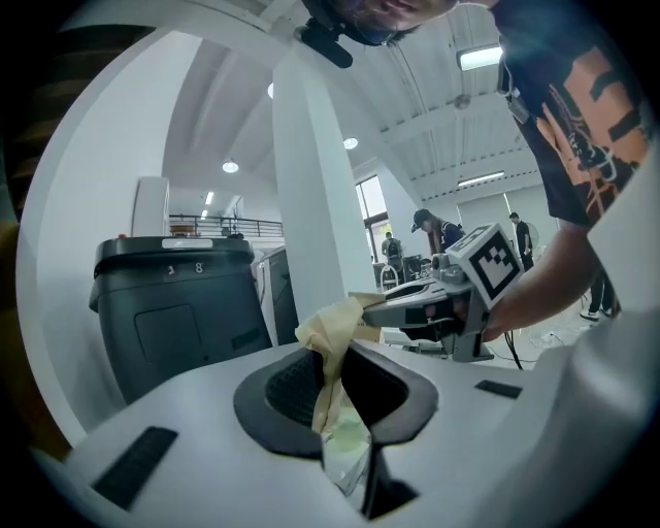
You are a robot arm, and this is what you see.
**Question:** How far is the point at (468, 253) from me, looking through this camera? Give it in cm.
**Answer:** Its depth is about 12.5cm.

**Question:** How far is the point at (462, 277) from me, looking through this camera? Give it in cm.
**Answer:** Maybe 14.7cm.

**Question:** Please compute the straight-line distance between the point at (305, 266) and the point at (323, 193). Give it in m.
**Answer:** Estimated: 0.243m.

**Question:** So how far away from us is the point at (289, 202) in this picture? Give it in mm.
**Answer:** Estimated at 548mm.

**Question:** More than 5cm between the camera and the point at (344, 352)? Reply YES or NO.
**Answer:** YES

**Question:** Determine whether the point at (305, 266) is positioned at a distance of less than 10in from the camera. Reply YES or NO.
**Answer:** NO

